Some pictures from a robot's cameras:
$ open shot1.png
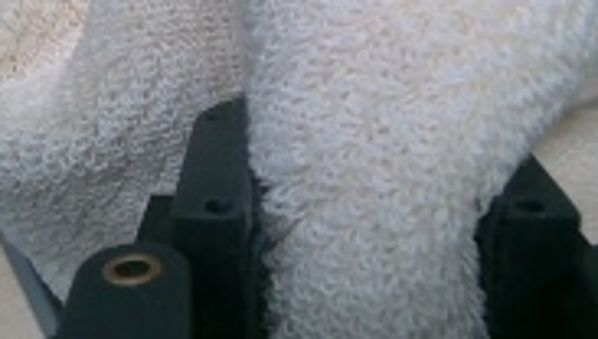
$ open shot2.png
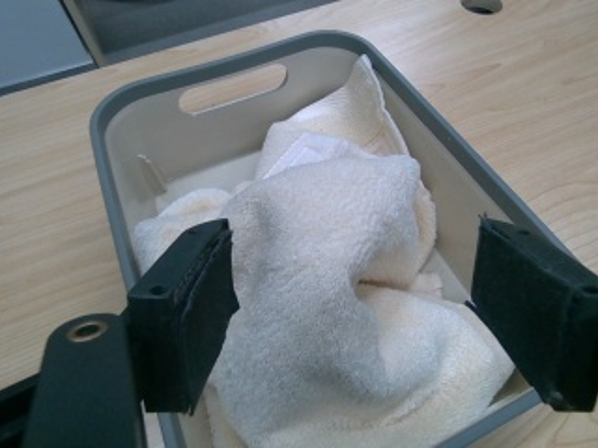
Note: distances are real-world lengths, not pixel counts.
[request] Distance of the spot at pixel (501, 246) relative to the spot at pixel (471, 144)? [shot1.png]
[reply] 1.1 centimeters
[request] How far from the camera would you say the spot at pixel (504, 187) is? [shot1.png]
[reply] 8.1 centimeters
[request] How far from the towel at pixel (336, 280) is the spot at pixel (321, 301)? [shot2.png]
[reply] 0.9 centimeters
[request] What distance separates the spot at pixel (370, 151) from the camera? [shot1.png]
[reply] 7.8 centimeters
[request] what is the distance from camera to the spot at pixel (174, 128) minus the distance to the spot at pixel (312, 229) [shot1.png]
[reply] 2.1 centimeters
